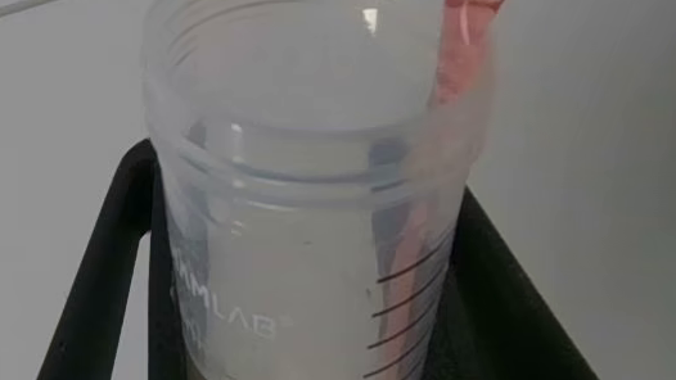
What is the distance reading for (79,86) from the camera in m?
0.350

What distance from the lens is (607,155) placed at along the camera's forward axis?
33.9 cm

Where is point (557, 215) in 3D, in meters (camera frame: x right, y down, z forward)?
(0.082, 0.010, 0.330)

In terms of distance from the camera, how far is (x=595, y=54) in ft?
1.165

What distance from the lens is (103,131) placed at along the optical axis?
0.344 m

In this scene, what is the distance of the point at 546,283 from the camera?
32.0 centimetres

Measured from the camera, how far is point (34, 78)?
351 mm

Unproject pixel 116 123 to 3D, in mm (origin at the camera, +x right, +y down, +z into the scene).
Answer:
(-95, -28, 345)

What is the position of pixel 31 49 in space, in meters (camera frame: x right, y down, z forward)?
(-0.137, -0.063, 0.355)

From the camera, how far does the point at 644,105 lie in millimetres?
347

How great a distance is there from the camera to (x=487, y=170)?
337 mm

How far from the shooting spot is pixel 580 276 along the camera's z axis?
0.321 metres
